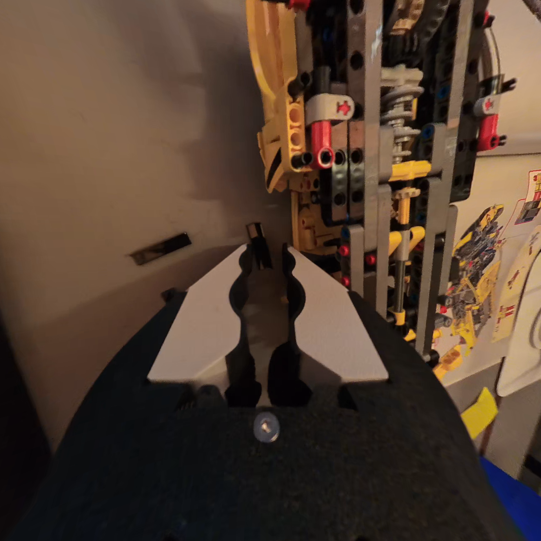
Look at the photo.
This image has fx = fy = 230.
- Work out how far the surface at 290,47 is from the camera's viewpoint.
- 9.1cm
- Please tell me the depth of the surface at 28,264 as seen from the camera.
- 11.6cm
- What's the spatial distance between the surface at 291,110 and the surface at 28,264?
- 14.7cm
- Is distance camera to the surface at 291,110 smaller than 20cm? Yes or no?
- yes
- Can you estimate how far the surface at 221,332 is from the surface at 294,265?
- 5.3cm
- Depth to the surface at 221,332, please.
- 7.7cm
